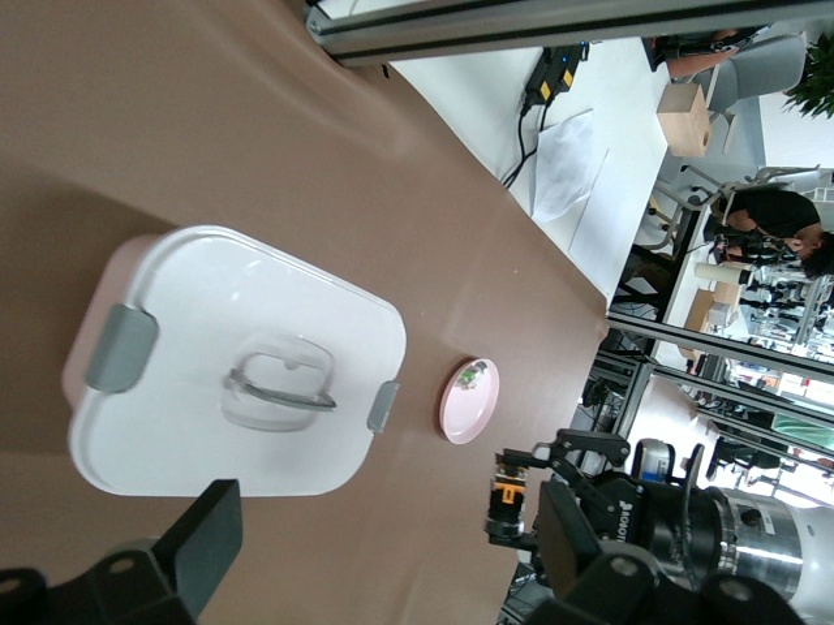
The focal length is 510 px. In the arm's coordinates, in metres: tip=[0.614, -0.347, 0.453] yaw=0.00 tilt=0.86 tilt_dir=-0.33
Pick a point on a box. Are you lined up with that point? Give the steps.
Box: pixel (170, 430)
Spot straight below the gripper: (37, 282)
Error right in the picture ≈ 0.036 m
Error up in the picture ≈ -0.110 m
Picture right, in the arm's axes = (cos(yaw), sin(yaw)) = (cos(0.00), sin(0.00)) = (1.000, 0.000)
Picture up, in the arm's axes = (-sin(yaw), cos(yaw)) = (0.000, 1.000)
Move = error right × picture right + error up × picture up = 0.036 × (1.000, 0.000) + (-0.110) × (0.000, 1.000) = (0.036, -0.110) m
Target = tip + move = (0.614, -0.347) + (0.036, -0.110) = (0.650, -0.457) m
Distance to move = √(0.036² + (-0.110)²) = 0.116 m
Lined up (within 0.02 m)? 0.116 ≥ 0.02, so no
